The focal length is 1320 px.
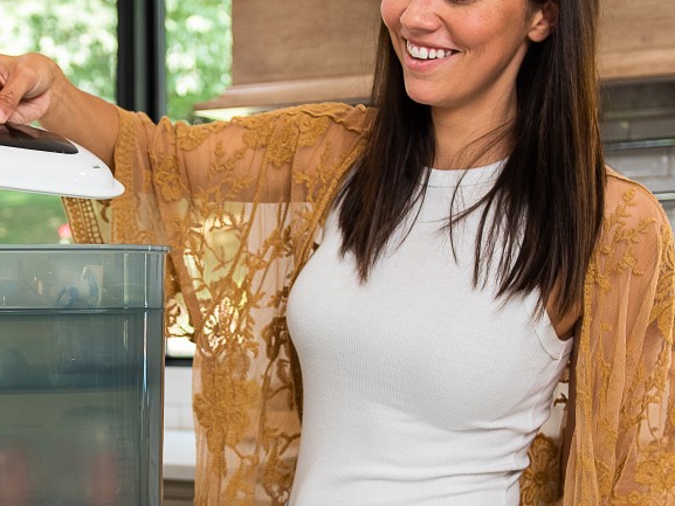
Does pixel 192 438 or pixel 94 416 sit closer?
pixel 94 416

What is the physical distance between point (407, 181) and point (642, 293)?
0.87 feet

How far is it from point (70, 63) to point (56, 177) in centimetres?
249

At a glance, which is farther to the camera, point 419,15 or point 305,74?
point 305,74

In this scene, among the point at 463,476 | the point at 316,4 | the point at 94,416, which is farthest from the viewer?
the point at 316,4

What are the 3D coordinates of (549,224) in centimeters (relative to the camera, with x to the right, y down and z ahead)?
(21, -3, 132)

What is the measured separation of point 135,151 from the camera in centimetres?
151

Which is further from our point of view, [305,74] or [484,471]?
[305,74]

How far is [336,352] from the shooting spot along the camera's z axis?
133cm

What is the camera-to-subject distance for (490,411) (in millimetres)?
1304

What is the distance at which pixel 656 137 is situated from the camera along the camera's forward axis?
265cm

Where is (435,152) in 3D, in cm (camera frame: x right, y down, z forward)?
(11, -11, 144)

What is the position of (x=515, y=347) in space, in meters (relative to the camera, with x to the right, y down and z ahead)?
(0.17, 0.09, 1.30)

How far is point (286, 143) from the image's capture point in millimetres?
1513

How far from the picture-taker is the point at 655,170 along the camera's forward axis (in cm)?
266

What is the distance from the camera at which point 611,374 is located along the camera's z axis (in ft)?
4.36

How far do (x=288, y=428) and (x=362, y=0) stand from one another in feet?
3.79

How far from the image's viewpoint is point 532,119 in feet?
4.59

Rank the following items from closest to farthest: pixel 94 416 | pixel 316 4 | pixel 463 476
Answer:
pixel 94 416
pixel 463 476
pixel 316 4

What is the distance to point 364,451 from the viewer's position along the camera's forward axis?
1.30m

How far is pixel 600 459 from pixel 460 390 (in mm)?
179

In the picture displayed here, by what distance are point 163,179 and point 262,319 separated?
0.65ft

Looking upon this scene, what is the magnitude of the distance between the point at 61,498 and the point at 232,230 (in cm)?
59
